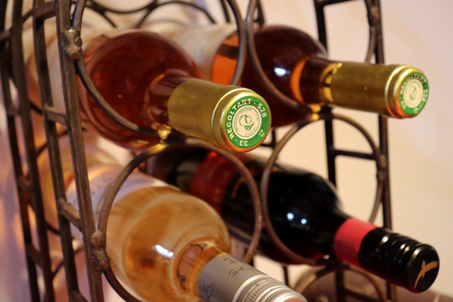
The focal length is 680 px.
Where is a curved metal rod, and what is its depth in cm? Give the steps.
Location: (272, 163)
Edges: (277, 247), (348, 118)
Apparent span = √((348 - 277)² + (247 - 118)²) = 147 px
Physical span ≈ 9.8 cm
Distance = focal length × physical span / apparent span = 680 × 9.8 / 147 = 45.3 cm
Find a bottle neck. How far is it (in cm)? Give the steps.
Location: (362, 86)
Edges: (293, 78), (427, 94)
Apparent span = √((427 - 293)² + (94 - 78)²) = 135 px
Physical span ≈ 8.2 cm
Distance = focal length × physical span / apparent span = 680 × 8.2 / 135 = 41.3 cm
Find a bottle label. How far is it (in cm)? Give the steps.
Location: (103, 183)
Edges: (66, 197), (167, 184)
Apparent span = √((167 - 66)² + (197 - 184)²) = 102 px
Physical span ≈ 6.7 cm
Distance = focal length × physical span / apparent span = 680 × 6.7 / 102 = 44.7 cm
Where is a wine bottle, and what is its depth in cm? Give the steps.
Location: (298, 217)
Edges: (153, 158), (436, 274)
Apparent span = √((436 - 153)² + (274 - 158)²) = 306 px
Physical span ≈ 21.8 cm
Distance = focal length × physical span / apparent span = 680 × 21.8 / 306 = 48.4 cm
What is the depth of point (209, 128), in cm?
34.0
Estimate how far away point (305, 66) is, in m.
0.464
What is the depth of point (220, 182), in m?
0.491
